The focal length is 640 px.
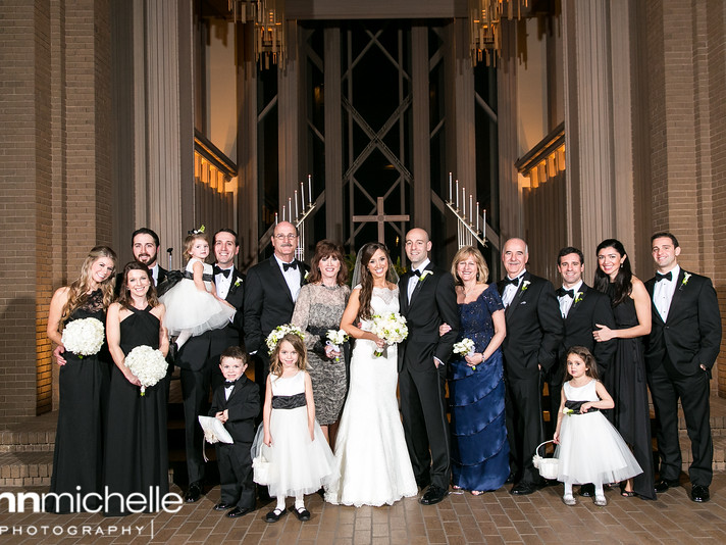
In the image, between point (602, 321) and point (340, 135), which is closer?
point (602, 321)

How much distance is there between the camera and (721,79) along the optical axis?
8237 mm

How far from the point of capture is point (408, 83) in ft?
50.9

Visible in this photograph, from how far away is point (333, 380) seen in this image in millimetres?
5563

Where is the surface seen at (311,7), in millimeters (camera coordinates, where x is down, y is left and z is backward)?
(-5705, 1113, -13856)

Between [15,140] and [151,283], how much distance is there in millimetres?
4009

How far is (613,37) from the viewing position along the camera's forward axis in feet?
30.4

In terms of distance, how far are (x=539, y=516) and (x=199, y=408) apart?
9.67 feet

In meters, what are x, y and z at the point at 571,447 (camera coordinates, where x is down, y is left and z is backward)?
(1.42, -1.69, -5.26)

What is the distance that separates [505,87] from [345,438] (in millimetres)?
11360

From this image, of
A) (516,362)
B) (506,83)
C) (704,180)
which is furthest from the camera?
(506,83)

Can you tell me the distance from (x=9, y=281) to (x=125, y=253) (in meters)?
1.58

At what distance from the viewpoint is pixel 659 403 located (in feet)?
18.8

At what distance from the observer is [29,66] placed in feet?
25.8

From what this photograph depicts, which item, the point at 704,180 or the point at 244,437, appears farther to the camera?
the point at 704,180

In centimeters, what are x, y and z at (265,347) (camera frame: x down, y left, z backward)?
(66, 86, -566)

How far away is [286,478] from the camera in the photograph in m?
4.98

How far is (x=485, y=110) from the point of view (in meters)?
15.0

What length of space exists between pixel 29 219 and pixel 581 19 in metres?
7.96

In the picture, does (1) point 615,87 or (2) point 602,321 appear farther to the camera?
(1) point 615,87

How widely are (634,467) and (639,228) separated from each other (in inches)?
183

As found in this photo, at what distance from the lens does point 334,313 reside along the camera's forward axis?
5563 millimetres

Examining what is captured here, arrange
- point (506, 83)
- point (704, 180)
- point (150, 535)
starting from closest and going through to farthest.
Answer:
point (150, 535)
point (704, 180)
point (506, 83)
